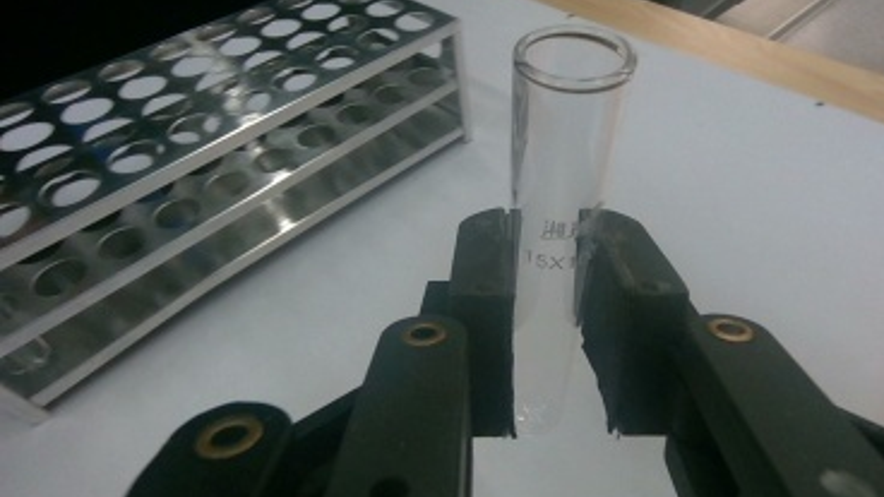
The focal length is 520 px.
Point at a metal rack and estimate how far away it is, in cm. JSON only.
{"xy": [186, 154], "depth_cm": 19.6}
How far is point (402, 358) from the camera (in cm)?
6.8
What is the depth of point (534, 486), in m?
0.183
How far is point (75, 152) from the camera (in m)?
0.196
